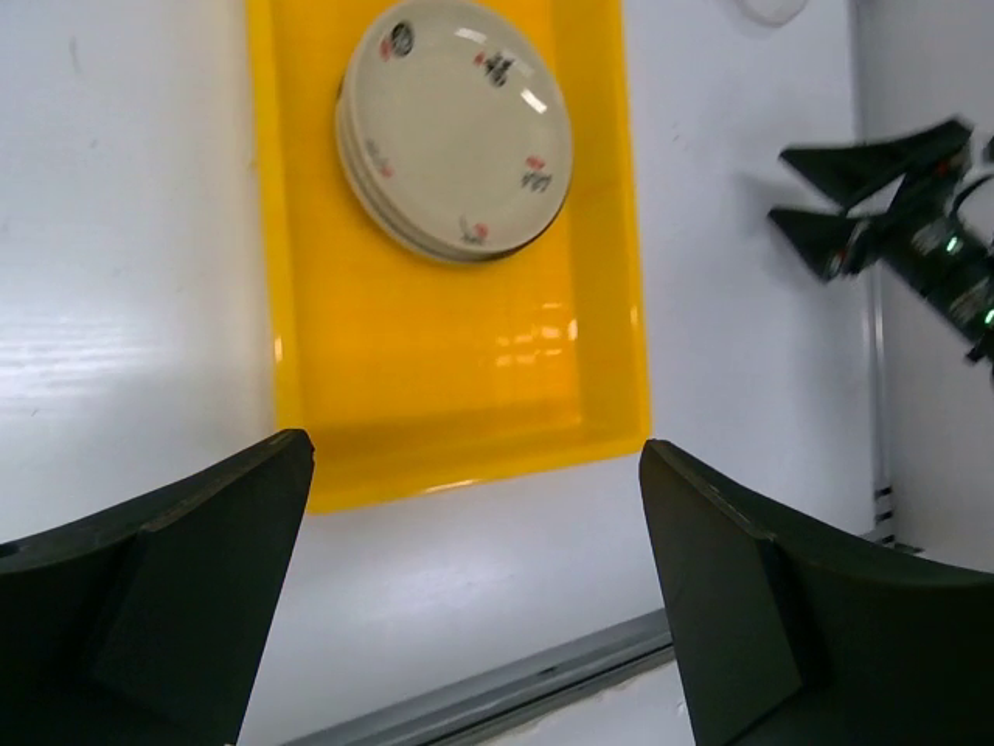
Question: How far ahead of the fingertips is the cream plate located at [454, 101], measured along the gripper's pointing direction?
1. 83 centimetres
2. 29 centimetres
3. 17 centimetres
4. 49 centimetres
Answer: 2.

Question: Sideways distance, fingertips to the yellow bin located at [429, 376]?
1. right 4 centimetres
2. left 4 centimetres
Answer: 2.

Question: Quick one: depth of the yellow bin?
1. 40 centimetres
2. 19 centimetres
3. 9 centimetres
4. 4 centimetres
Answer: 1.

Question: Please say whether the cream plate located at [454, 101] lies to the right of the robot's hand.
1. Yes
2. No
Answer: 2.

